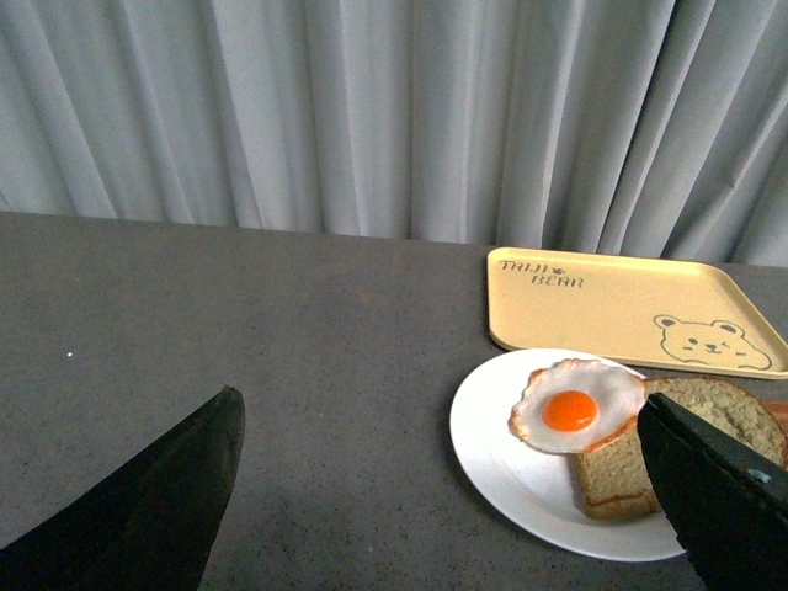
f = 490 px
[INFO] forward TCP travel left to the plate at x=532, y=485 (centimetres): 16.6
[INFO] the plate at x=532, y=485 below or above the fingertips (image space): below
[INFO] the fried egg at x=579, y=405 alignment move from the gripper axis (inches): right: 5.5; down: 7.8
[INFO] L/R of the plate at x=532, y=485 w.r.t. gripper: right
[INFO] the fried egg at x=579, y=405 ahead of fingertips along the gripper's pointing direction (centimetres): 22.0
